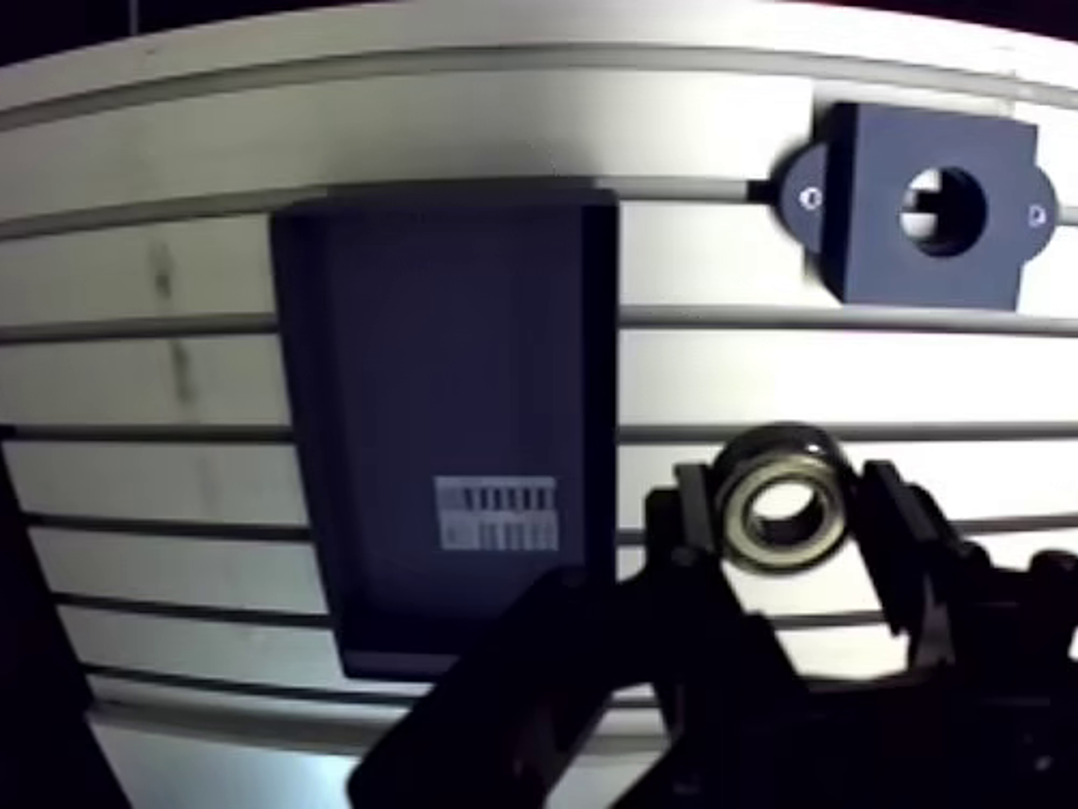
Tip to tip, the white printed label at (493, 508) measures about 5.1cm.
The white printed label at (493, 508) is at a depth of 34.2cm.
